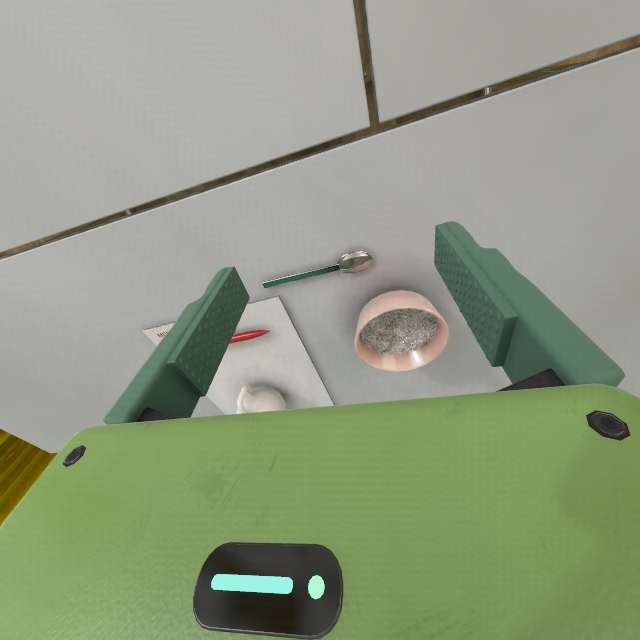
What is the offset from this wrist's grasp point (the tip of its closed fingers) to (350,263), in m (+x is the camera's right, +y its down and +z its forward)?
(0.026, -0.031, 0.142)

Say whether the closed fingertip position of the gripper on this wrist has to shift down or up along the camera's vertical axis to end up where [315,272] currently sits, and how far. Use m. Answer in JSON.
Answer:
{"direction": "up", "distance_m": 0.024}

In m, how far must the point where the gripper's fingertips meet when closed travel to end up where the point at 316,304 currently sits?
0.188

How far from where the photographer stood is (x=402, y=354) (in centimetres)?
32.8

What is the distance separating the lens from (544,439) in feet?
0.123

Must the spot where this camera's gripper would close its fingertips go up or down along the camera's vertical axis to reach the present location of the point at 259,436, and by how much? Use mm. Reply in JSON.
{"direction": "down", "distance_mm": 51}

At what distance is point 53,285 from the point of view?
0.334 meters

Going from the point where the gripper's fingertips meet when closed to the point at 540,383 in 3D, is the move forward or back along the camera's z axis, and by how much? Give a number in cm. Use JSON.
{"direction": "back", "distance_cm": 8.4}

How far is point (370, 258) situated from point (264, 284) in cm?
12.4

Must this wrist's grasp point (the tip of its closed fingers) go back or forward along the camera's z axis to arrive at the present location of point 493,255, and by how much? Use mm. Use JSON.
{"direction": "back", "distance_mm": 48}

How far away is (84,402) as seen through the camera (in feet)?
1.684

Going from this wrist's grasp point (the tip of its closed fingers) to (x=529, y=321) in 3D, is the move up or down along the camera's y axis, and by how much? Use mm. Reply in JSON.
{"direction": "down", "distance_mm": 30}

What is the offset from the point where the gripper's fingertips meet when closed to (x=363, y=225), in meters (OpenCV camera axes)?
(0.037, -0.065, 0.121)

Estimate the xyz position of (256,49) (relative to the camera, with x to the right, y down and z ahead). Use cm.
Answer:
(-4.5, -19.2, 18.9)

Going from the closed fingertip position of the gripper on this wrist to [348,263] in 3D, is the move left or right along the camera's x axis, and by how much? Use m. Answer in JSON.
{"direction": "right", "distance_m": 0.024}

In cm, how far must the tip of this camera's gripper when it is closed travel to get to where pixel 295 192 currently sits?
14.1

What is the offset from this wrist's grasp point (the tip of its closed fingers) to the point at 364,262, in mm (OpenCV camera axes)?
(41, -32, 141)

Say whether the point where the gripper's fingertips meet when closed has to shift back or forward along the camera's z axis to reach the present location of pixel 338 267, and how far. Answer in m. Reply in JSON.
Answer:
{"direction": "forward", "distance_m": 0.148}
